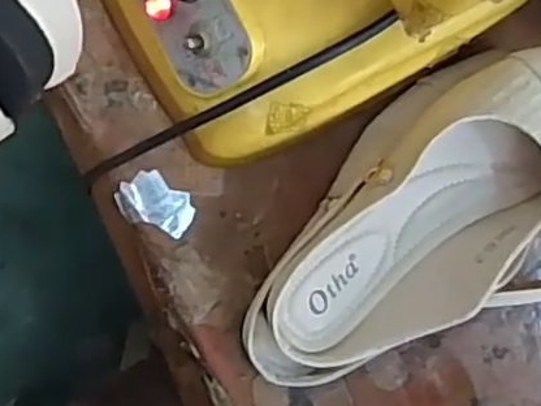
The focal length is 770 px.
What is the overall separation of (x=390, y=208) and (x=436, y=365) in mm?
112

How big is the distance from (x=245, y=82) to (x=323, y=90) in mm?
39

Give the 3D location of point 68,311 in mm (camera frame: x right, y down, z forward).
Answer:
(-294, 158, 1120)

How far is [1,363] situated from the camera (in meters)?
1.11

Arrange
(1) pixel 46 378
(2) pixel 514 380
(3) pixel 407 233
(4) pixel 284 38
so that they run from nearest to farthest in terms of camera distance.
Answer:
(4) pixel 284 38
(3) pixel 407 233
(2) pixel 514 380
(1) pixel 46 378

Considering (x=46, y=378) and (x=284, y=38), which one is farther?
(x=46, y=378)

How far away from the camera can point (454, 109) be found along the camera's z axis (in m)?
0.40

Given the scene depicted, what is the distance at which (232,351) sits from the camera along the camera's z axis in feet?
1.47

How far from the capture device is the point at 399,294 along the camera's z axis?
427 mm

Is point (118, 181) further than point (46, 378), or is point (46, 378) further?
point (46, 378)

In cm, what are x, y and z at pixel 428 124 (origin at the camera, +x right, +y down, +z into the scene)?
(8.2, -4.1, 40.3)

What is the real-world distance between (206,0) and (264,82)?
0.05 meters

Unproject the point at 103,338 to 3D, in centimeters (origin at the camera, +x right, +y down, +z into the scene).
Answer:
(-24.3, 19.8, 112.1)

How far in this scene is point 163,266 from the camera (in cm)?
44.1

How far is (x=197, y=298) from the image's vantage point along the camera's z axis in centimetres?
44.3

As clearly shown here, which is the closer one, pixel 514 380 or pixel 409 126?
pixel 409 126

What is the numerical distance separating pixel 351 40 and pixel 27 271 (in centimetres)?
85.1

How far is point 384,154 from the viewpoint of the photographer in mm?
413

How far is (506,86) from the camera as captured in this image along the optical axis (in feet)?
1.31

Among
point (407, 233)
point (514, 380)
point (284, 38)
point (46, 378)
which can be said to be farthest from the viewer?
point (46, 378)

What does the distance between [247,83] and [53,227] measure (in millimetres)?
794

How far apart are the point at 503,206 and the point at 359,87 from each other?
0.12 m

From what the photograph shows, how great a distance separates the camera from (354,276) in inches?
16.69
